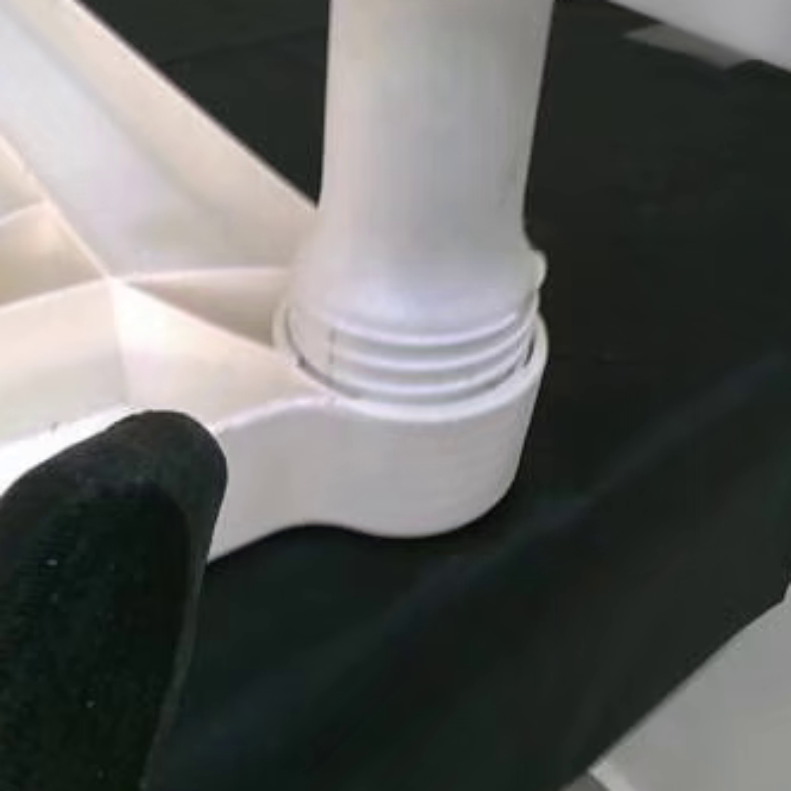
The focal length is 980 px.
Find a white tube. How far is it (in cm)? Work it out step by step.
Pixel: (413, 303)
Opposite edges: (329, 75), (536, 94)
Apparent size = √((536 - 329)² + (94 - 75)²) = 208 px
Actual size ≈ 3.7 cm
Depth = focal length × actual size / apparent size = 980 × 3.7 / 208 = 17.4 cm
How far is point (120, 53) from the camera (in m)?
0.291
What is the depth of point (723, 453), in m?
0.262
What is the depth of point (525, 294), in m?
0.198
